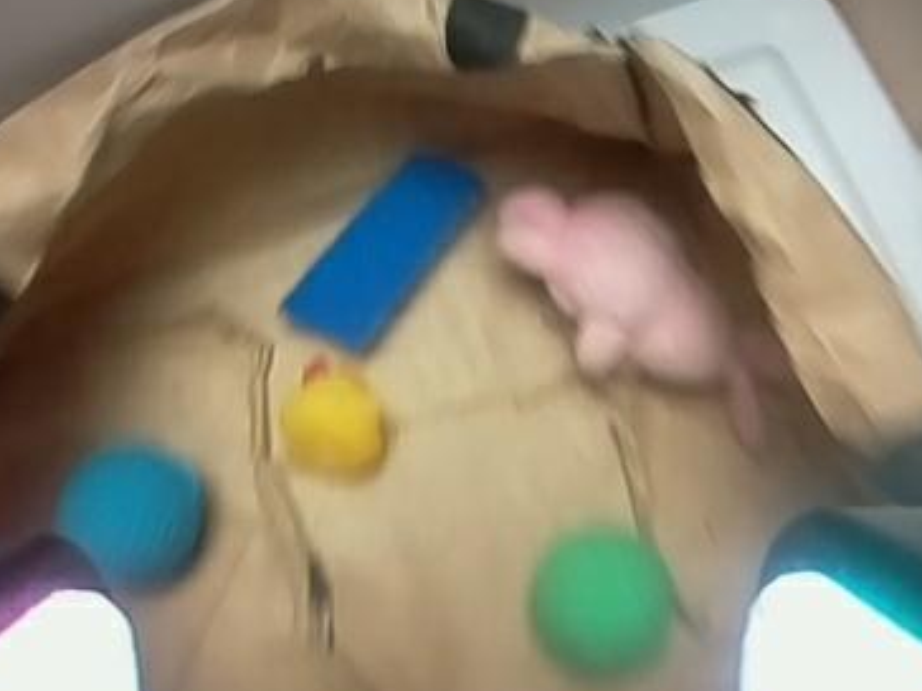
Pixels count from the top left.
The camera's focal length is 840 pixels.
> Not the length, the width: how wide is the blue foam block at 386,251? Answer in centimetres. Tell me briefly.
Approximately 3 cm.
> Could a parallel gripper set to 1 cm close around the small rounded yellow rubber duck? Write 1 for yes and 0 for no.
0
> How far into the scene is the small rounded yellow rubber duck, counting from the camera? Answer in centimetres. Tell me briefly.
That's 25 cm.
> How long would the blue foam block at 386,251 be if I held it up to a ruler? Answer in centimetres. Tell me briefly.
around 7 cm
